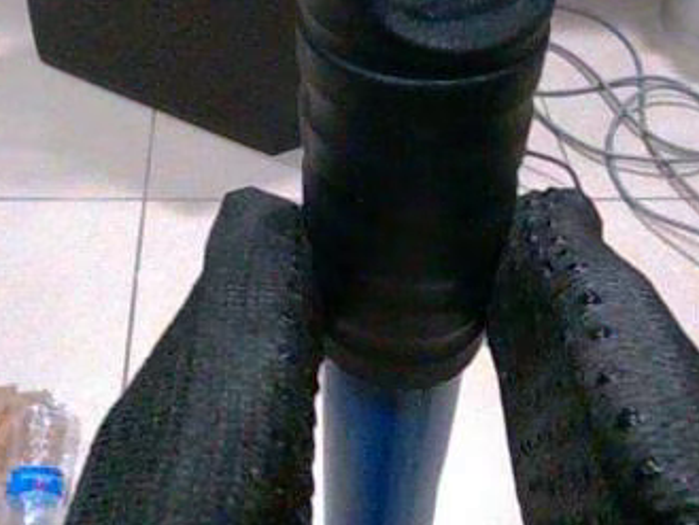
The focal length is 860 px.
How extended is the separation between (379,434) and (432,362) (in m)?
0.018

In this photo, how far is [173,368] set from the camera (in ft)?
0.224

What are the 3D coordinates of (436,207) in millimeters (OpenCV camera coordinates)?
(8, -5, 82)

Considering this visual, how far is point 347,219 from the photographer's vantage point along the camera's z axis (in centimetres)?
8.5

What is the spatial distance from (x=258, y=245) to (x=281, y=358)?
1.7 cm

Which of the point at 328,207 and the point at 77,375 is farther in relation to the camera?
the point at 77,375

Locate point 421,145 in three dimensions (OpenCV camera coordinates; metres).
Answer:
(0.006, -0.010, 0.076)

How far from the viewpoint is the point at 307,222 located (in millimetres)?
91

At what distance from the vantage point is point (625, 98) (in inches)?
47.23

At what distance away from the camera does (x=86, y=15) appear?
103.7 centimetres

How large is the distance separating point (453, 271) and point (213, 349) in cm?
3.1

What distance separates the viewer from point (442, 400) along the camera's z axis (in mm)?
115

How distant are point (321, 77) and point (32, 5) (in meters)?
1.113

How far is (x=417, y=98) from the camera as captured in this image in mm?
71

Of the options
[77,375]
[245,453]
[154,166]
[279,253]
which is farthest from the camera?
[154,166]

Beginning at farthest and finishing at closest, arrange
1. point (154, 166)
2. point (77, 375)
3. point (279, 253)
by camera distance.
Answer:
point (154, 166), point (77, 375), point (279, 253)

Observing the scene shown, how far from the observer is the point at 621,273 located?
79 millimetres

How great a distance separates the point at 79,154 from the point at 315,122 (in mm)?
1016

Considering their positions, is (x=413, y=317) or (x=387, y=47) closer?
(x=387, y=47)

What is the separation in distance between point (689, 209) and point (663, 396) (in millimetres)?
1082

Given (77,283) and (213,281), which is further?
(77,283)

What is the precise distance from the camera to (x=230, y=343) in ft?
0.227

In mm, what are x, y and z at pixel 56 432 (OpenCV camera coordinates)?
(-265, 152, 801)
